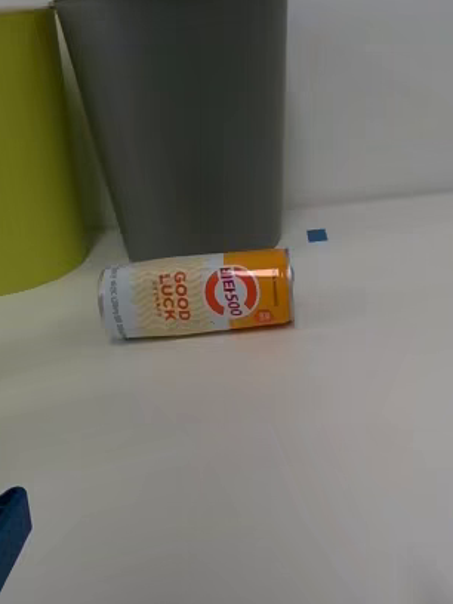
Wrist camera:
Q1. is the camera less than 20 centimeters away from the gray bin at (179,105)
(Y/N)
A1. N.

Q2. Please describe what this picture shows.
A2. An orange and white drink can lies on its side on a white surface, in front of a dark gray container and beside a yellow-green one.

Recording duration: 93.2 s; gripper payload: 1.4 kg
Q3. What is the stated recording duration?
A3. The stated recording duration is 93.2 s.

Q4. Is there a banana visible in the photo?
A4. No, there is not.

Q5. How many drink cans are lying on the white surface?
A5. There is one drink can.

